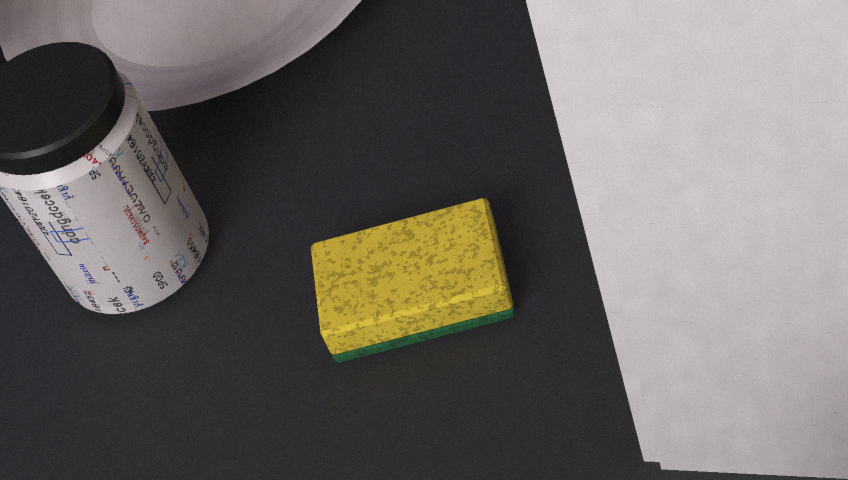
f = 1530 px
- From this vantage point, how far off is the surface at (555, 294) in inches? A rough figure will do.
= 28
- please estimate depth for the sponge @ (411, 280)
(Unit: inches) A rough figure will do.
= 28
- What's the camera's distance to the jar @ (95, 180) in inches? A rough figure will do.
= 27
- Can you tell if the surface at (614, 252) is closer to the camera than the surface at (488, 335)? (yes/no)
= Yes
